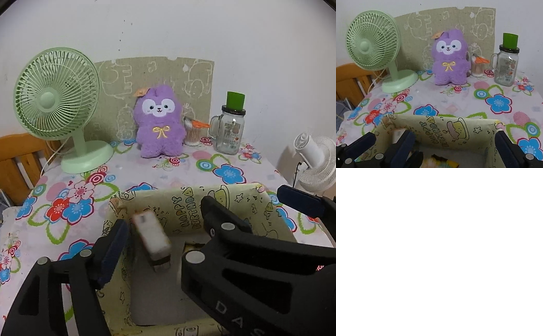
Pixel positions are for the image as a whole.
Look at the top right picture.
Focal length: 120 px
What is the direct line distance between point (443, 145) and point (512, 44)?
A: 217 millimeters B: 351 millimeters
B
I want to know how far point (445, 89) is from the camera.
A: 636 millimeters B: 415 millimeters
B
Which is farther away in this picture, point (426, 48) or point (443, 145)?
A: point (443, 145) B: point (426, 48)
B
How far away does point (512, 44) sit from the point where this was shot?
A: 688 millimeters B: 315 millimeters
B
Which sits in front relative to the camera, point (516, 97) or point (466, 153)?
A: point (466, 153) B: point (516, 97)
A
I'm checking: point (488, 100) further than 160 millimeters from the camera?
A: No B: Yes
B
